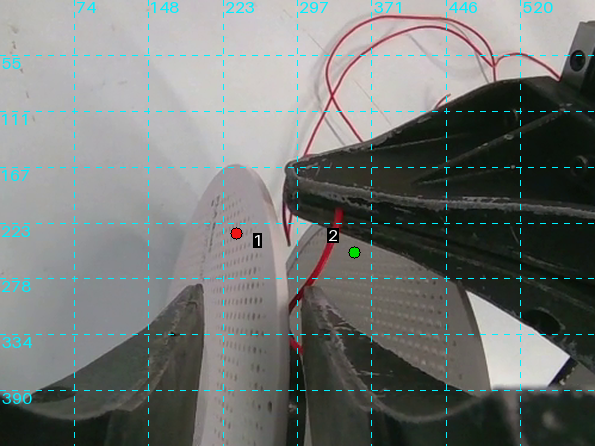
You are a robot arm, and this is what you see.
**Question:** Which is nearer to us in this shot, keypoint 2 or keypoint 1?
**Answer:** keypoint 1

